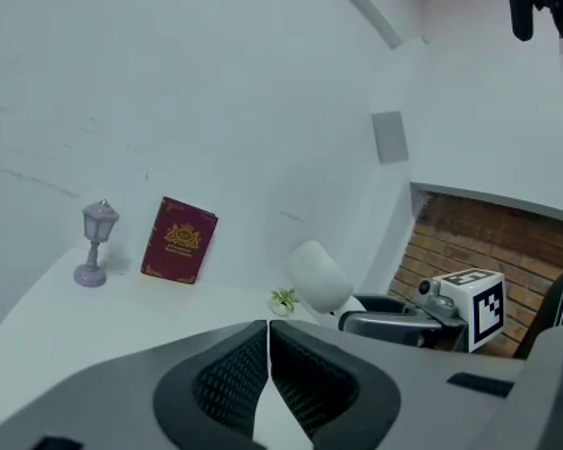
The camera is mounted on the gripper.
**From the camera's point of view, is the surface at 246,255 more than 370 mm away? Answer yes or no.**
Yes.

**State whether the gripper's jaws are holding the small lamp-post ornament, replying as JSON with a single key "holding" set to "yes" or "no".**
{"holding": "no"}

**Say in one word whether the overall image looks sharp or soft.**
Soft

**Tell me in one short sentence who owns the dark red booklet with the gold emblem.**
The photo doesn't show who owns the booklet.

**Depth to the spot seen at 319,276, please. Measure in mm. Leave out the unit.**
173

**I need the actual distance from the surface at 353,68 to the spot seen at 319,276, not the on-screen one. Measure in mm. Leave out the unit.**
920

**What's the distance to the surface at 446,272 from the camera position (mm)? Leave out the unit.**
700

